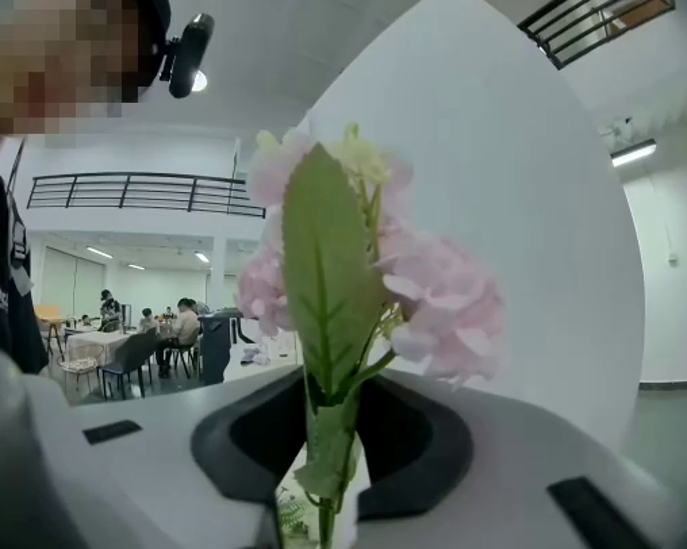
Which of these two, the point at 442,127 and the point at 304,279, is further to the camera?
the point at 442,127

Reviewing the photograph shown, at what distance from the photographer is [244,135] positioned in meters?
3.823

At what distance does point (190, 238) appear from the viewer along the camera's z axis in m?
3.350

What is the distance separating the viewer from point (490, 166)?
0.270 m

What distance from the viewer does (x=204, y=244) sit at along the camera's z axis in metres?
3.662

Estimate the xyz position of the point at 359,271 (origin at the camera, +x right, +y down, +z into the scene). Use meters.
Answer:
(0.006, -0.001, 0.072)

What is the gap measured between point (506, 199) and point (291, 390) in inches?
14.24

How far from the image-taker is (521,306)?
0.238m

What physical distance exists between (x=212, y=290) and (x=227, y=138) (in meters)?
3.441

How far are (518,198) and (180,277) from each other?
6.672m

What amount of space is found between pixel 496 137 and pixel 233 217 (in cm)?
423.7

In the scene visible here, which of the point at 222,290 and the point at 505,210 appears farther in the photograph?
the point at 222,290

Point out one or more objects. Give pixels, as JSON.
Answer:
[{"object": "green stem", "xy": [326, 478]}]

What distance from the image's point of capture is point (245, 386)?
75mm

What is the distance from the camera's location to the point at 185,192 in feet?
10.397

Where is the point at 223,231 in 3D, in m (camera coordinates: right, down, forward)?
(-2.302, -0.807, 3.498)

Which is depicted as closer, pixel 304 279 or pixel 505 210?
pixel 304 279

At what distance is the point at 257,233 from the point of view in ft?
12.404
